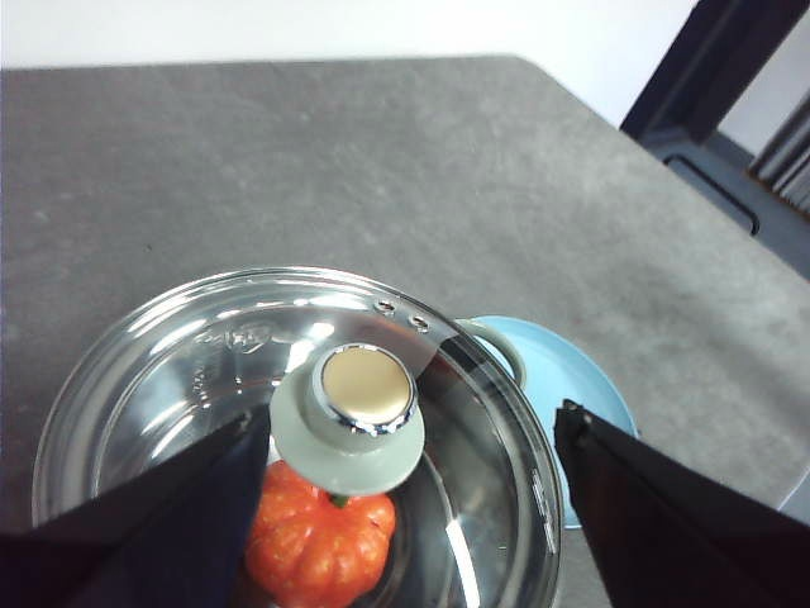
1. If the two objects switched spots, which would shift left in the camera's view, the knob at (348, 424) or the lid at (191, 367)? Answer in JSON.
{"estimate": "the knob"}
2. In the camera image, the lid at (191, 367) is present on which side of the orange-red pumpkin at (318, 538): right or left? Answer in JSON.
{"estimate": "left"}
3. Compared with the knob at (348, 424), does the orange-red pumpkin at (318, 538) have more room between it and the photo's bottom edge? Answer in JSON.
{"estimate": "no"}
